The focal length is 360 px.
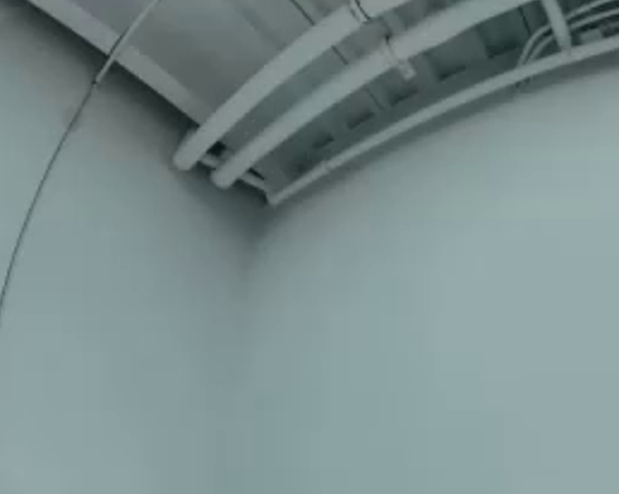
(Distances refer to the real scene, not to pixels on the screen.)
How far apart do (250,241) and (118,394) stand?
0.87 m

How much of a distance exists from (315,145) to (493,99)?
86.1 centimetres

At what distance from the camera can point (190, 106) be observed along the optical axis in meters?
1.52

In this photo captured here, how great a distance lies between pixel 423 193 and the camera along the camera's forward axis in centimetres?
113.6

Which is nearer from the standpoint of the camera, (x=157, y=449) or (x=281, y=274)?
(x=157, y=449)

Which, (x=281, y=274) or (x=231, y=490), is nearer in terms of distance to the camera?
(x=231, y=490)

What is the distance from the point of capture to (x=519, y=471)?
1.618 ft

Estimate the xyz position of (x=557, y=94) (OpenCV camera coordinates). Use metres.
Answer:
(0.718, -0.536, 1.009)

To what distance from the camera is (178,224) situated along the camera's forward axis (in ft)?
4.82

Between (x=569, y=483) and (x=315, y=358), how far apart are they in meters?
0.77

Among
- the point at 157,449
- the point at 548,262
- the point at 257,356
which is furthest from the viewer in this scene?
the point at 257,356

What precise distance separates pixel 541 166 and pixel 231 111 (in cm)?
100.4

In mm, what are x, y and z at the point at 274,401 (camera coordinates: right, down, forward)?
(-124, 464, 1071)

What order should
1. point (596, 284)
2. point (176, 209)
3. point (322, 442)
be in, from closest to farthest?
1. point (596, 284)
2. point (322, 442)
3. point (176, 209)

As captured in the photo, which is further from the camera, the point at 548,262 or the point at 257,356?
the point at 257,356

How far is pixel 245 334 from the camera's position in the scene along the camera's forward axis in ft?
4.54

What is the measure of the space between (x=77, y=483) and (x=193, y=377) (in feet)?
1.63

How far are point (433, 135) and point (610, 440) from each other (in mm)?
1124

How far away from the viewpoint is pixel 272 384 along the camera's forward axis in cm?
112.3

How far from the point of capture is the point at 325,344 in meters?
1.05

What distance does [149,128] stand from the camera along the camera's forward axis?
1549mm

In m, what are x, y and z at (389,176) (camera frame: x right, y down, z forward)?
(0.269, -0.254, 1.307)

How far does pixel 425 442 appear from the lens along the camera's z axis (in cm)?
66.2
